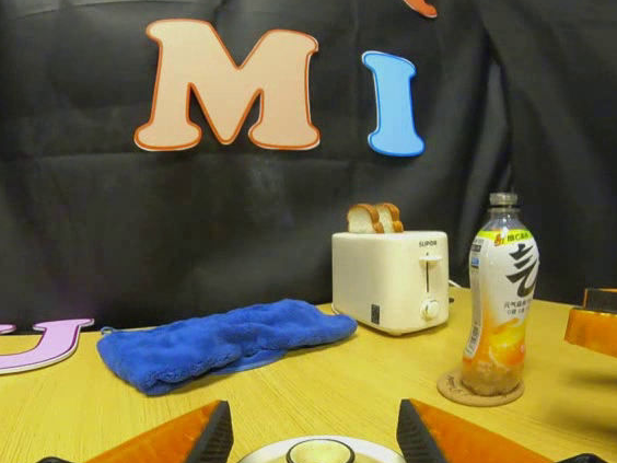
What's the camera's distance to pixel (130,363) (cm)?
31 cm.
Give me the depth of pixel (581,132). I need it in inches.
33 in.
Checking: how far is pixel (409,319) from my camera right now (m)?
0.51 m.
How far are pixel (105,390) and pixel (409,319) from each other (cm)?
43 cm.
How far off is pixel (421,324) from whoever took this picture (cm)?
51 cm.
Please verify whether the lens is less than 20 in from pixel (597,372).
Yep.
